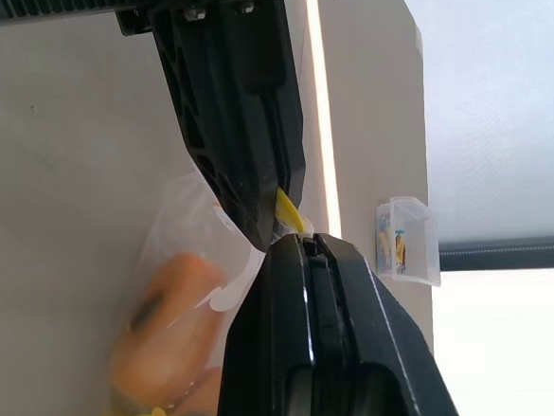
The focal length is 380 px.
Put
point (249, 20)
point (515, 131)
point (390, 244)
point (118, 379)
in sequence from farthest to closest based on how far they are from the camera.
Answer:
point (515, 131) > point (390, 244) > point (118, 379) > point (249, 20)

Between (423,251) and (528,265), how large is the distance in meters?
0.45

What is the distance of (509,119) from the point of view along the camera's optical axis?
0.88 meters

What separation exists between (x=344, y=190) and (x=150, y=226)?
0.853 feet

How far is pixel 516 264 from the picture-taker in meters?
0.82

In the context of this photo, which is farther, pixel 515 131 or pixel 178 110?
pixel 515 131

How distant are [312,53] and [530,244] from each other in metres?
0.70

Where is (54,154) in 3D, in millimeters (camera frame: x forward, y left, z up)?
(183, 112, 27)

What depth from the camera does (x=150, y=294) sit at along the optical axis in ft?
0.68

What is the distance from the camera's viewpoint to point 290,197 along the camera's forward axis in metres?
0.12

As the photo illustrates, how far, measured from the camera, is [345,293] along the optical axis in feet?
0.21

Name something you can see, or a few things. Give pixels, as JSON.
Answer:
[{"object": "snacks", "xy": [164, 324]}]

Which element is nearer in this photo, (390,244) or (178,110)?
(178,110)

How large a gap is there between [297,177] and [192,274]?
125 millimetres

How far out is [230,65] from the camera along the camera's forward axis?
0.298ft

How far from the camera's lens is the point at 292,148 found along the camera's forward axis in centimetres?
10.8

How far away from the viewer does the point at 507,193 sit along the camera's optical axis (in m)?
0.86

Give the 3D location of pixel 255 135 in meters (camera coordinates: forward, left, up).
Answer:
(0.100, 0.006, 0.020)
